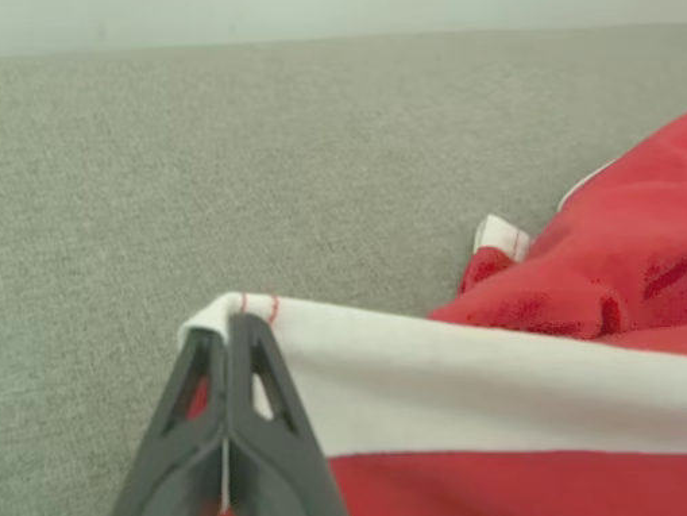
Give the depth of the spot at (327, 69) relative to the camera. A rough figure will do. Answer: 33 centimetres or so.
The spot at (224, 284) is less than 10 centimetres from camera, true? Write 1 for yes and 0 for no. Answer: 0
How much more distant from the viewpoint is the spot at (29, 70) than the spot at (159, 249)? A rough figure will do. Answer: Close to 7 centimetres.
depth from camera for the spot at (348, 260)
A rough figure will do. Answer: Its depth is about 22 centimetres.
